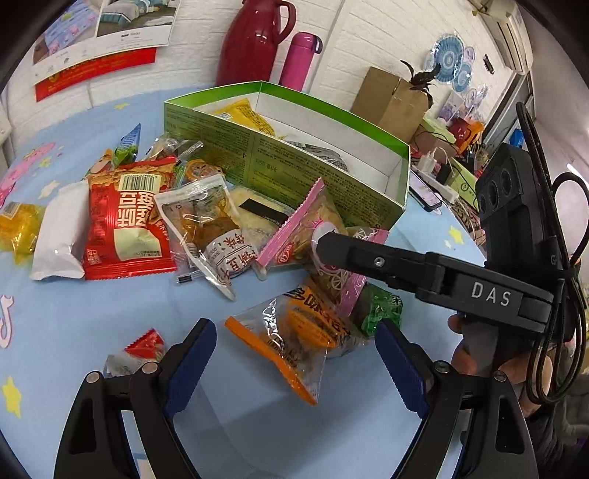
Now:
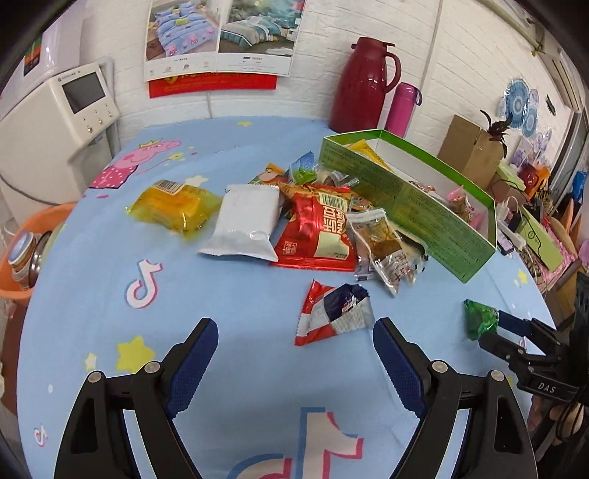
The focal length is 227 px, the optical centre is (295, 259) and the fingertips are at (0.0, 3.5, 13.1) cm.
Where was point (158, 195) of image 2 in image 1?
[1, 222]
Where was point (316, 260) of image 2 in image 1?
[127, 265]
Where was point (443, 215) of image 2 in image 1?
[312, 168]
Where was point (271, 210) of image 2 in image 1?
[78, 213]
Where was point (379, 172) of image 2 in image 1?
[222, 127]
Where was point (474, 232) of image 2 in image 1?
[365, 187]
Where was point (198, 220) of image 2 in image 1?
[29, 241]
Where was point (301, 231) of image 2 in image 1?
[95, 234]
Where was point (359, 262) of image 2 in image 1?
[175, 258]
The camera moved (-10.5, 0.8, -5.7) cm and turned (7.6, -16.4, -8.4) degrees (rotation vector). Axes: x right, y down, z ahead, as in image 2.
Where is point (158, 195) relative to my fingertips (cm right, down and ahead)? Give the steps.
In image 1: (1, 222)
Lens distortion: too large to triangulate
Depth ≈ 21.2 cm
Right of the camera ≈ -15.2 cm
Down from the camera ≈ -7.1 cm
From the fingertips = (right, down, depth) - fingertips = (-15.2, -7.1, 21.2) - (0.0, 3.5, 13.1) = (-15.2, -10.6, 8.1) cm
Would closing now pinch that exact spot? no
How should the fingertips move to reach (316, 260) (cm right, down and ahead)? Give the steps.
In image 1: (127, 265)
Lens distortion: too large to triangulate
Depth ≈ 22.3 cm
Right of the camera = (x - centre x) * depth / focal length = (316 - 295) * 22.3 / 227 = 2.1 cm
Down from the camera = (y - centre y) * depth / focal length = (260 - 259) * 22.3 / 227 = 0.1 cm
From the fingertips = (right, down, depth) - fingertips = (2.1, 0.1, 22.3) - (0.0, 3.5, 13.1) = (2.1, -3.4, 9.2) cm
Would closing now pinch that exact spot? no
